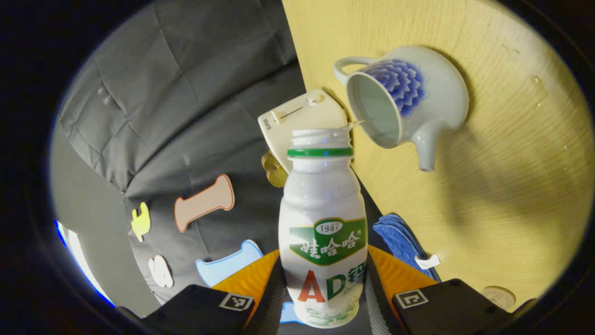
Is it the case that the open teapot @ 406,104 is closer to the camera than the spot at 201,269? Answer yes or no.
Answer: Yes
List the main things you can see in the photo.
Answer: There is a white bottle held in a gripper, a teapot, a cream toaster-like item, a blue cloth and several colourful flat shapes on a dark sheet.
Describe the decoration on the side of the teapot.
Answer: It has a blue flower-like pattern of overlapping petals on a pale background.
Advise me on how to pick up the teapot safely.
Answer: Grip it gently by its handle or body and avoid knocking the spout, since it looks like breakable ceramic.
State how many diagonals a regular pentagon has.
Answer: A regular pentagon has five diagonals.
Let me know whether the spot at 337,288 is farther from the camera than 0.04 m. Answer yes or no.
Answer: Yes
